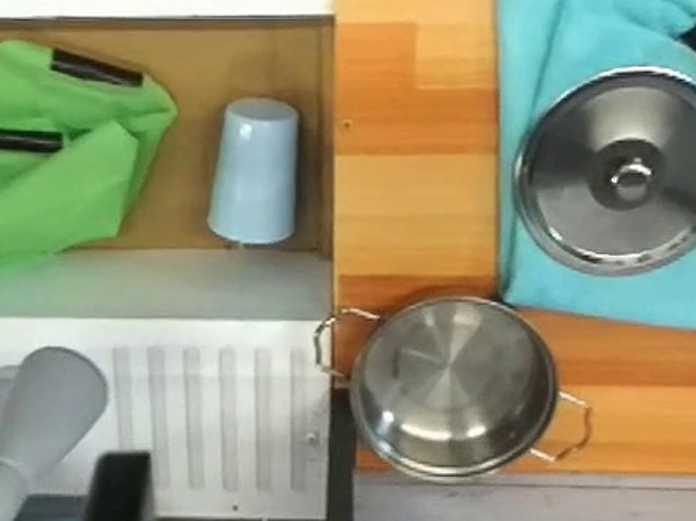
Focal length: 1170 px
If the pale blue cup and the lid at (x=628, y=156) swapped places, would the pale blue cup end up farther left in the picture? Answer in JSON.
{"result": "no"}
A hand sweeping in sideways from the left side of the frame would come level with which one first, the pale blue cup or the lid? Answer in JSON.
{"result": "the pale blue cup"}
In normalised coordinates running from -1 at the right edge to +1 at the left edge, is the light blue towel at (x=599, y=13)'s horizontal coordinate negative or positive? Answer in JSON.
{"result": "negative"}
